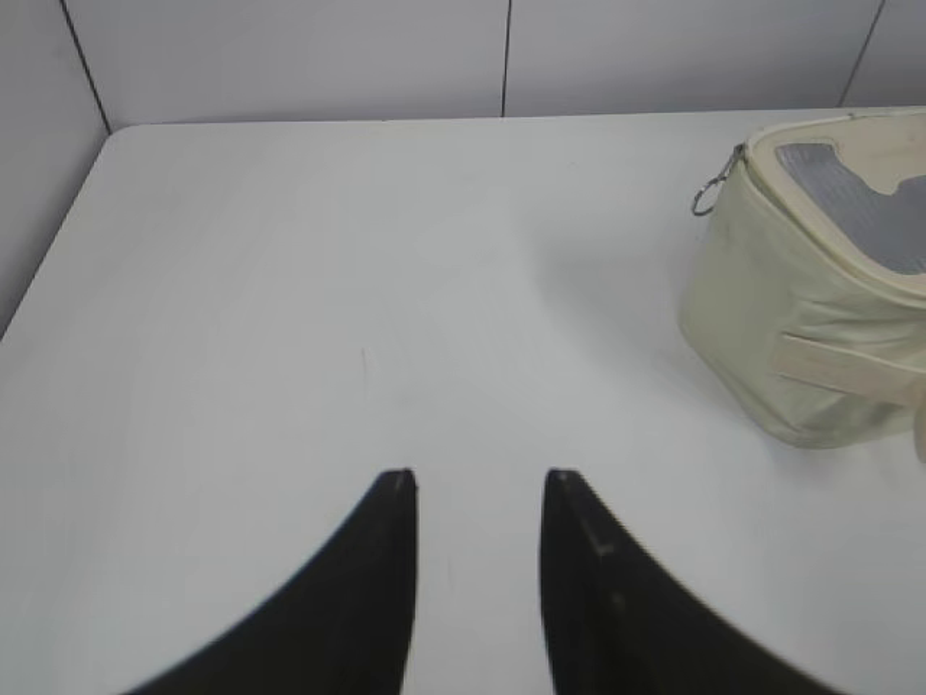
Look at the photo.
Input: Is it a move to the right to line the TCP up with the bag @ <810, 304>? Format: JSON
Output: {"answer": true}
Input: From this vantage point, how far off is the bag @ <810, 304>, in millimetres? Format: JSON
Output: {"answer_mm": 347}
